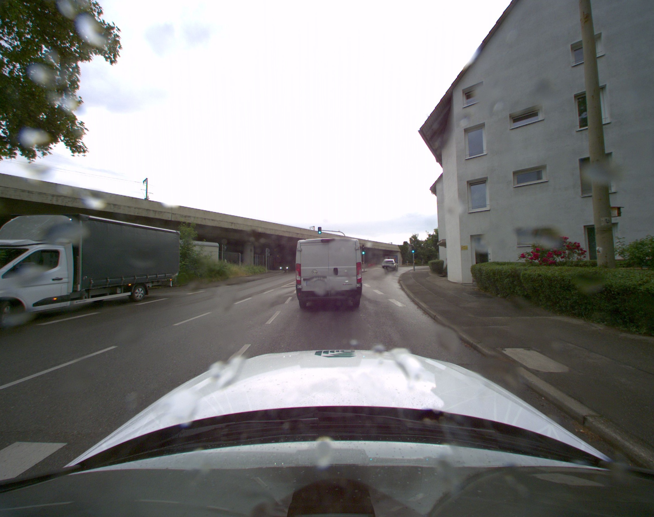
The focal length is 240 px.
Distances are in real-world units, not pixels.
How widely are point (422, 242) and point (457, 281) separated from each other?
6864cm

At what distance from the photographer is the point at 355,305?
761cm

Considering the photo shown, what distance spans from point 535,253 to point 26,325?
14555mm

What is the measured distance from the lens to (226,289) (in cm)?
1467

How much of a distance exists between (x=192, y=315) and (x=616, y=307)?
31.2ft

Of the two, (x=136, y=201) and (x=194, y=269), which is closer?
(x=194, y=269)

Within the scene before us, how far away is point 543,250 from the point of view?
7.46m

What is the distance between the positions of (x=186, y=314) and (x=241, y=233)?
98.6 feet

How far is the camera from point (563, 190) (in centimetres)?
1022

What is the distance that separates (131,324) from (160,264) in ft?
20.2

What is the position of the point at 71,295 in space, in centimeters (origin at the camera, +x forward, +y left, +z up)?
(789, 840, -122)

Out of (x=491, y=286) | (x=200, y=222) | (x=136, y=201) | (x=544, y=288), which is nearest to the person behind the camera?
(x=544, y=288)

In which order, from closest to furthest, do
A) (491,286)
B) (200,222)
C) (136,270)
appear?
1. (491,286)
2. (136,270)
3. (200,222)

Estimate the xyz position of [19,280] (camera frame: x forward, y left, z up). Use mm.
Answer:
(6587, 8403, -632)

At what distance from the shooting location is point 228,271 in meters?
22.2

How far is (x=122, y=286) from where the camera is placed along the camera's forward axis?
9.74 m

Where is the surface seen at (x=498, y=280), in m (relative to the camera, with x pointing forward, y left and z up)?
(8.17, -5.56, -0.76)

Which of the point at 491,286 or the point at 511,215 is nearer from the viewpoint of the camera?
the point at 491,286

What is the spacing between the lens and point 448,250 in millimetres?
14755

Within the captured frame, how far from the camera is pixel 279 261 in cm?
7413

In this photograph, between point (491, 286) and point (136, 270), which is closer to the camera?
point (491, 286)

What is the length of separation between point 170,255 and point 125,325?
6862 mm

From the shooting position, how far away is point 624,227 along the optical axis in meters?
9.16
